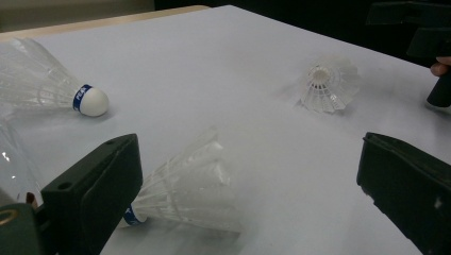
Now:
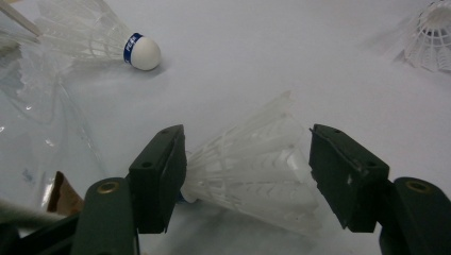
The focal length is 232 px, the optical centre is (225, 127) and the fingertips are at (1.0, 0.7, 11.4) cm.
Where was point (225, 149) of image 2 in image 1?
[168, 171]
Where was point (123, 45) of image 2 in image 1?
[73, 94]
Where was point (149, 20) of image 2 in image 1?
[96, 74]
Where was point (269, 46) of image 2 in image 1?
[202, 95]
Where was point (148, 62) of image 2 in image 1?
[97, 109]
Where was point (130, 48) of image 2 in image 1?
[80, 97]
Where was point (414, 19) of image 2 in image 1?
[305, 77]
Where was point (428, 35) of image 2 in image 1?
[315, 88]
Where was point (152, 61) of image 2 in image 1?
[101, 108]
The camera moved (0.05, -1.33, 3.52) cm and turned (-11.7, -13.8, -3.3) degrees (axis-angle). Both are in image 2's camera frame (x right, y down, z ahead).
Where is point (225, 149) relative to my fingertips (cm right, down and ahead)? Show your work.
Same point in image 1: (168, 171)
Lens distortion: small
Corrected for the turn = (168, 171) rotated by (11.7, 13.8, 3.3) degrees = (225, 121)
Shift in y = 121 - 149 = -28 px
Pixels from centre = 121 - 127 = -6 px
Depth = (focal length * move down - pixels from centre * move ahead) / shift = (232 * (-1.33) - (-6) * 3.52) / (-28) = (-308.56 - (-21.12)) / (-28) = -287.44 / (-28) = 10.3 cm
Right of the camera = (x - centre x) * depth / focal length = (225 - 225) * 10.3 / 232 = 0.0 cm
Down from the camera = (y - centre y) * depth / focal length = (149 - 127) * 10.3 / 232 = 1.0 cm
From the fingertips = (right, down, depth) - fingertips = (0.0, 1.0, 10.3) - (1.0, 0.7, 11.4) = (-1.0, 0.3, -1.1) cm
Between the fingers? yes
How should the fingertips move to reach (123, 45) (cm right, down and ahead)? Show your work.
Same point in image 1: (73, 94)
Lens distortion: small
Corrected for the turn = (73, 94) rotated by (11.7, 13.8, 3.3) degrees = (141, 43)
Shift in x = 141 - 123 = 18 px
Pixels from centre = 141 - 225 = -84 px
Depth = (focal length * move right - pixels from centre * move ahead) / shift = (232 * 0.05 - (-84) * 3.52) / 18 = (11.6 - (-295.68)) / 18 = 307.28 / 18 = 17.1 cm
Right of the camera = (x - centre x) * depth / focal length = (123 - 225) * 17.1 / 232 = -7.5 cm
Down from the camera = (y - centre y) * depth / focal length = (45 - 127) * 17.1 / 232 = -6.0 cm
From the fingertips = (right, down, depth) - fingertips = (-7.5, -6.0, 17.1) - (1.0, 0.7, 11.4) = (-8.5, -6.7, 5.7) cm
Between the fingers? no
